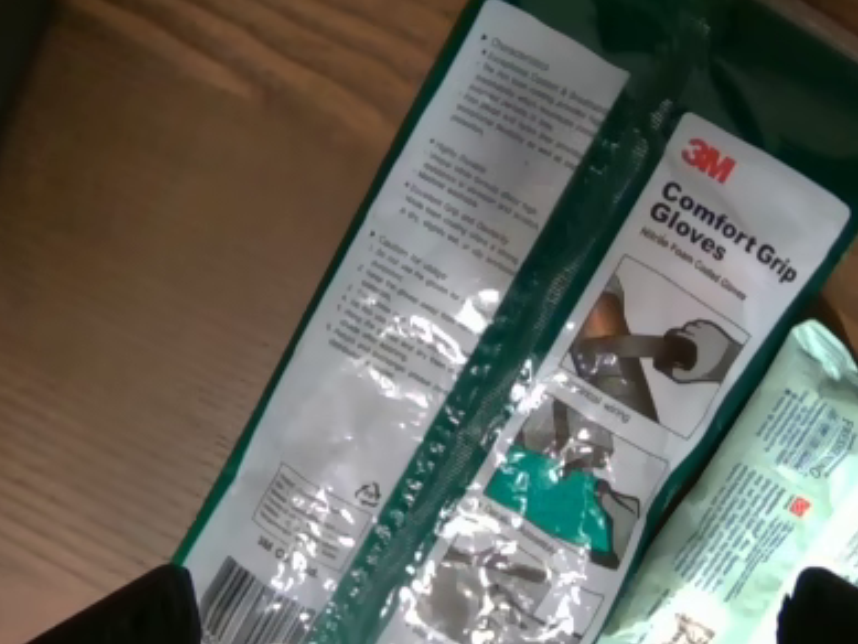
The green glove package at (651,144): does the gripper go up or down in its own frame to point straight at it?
up

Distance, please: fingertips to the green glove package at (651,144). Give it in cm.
~15.8 centimeters

